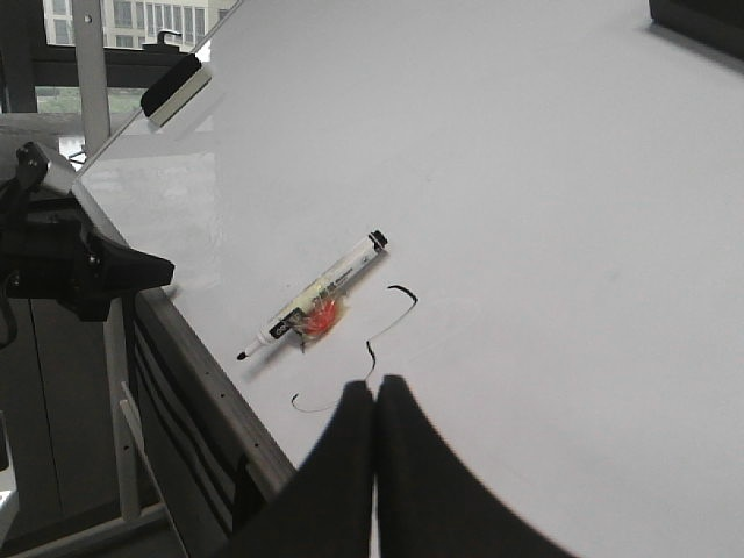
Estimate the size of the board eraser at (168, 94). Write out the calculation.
Physical size ≈ 11.0 cm
Edge pixels: (146, 116), (202, 63)
Size in pixels = √((202 − 146)² + (116 − 63)²) = 77 px
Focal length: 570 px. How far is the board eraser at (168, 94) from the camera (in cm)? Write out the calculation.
Distance = focal length × physical size ÷ size in pixels = 570 × 11.0 ÷ 77 = 81.4 cm
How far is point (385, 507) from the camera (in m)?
0.080
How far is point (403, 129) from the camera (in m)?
0.504
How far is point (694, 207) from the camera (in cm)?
31.8
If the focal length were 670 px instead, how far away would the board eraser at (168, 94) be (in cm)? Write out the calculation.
Distance = focal length × physical size ÷ size in pixels = 670 × 11.0 ÷ 77 = 95.7 cm
